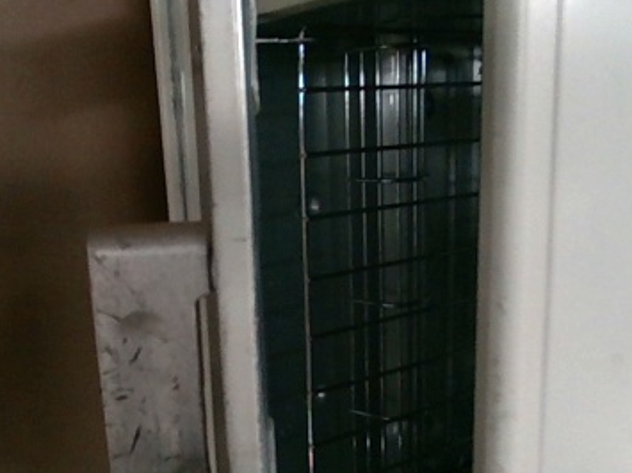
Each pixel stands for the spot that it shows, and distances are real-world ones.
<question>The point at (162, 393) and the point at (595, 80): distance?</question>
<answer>about 118 mm</answer>
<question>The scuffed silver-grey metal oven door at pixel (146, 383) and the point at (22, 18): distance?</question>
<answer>about 195 mm</answer>
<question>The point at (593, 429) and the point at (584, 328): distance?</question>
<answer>about 29 mm</answer>
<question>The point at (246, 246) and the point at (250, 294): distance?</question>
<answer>about 9 mm</answer>
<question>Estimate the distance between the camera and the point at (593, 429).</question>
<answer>about 180 mm</answer>
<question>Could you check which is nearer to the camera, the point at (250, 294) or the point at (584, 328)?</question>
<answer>the point at (250, 294)</answer>
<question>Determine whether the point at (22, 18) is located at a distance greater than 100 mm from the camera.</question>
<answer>yes</answer>
